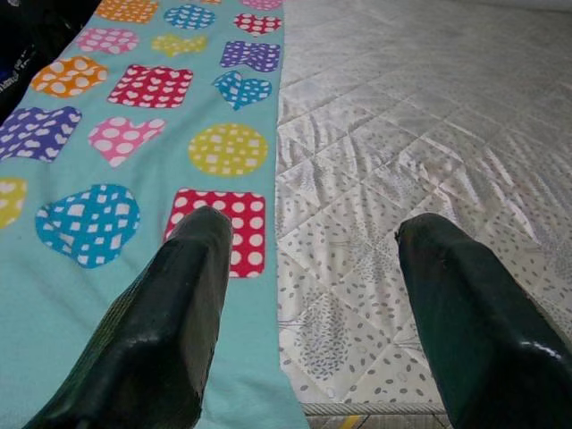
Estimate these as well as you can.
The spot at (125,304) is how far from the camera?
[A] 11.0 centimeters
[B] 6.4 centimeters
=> B
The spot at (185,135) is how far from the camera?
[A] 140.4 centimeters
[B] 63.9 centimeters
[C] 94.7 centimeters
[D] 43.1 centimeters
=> B
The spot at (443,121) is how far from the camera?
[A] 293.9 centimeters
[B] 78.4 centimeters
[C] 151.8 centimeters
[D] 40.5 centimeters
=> B
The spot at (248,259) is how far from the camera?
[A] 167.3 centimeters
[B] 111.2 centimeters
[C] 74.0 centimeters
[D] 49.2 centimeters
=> D
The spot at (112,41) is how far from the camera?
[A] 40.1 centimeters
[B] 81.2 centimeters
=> B
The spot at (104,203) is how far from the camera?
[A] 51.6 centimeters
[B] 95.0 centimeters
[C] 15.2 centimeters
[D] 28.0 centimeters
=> A
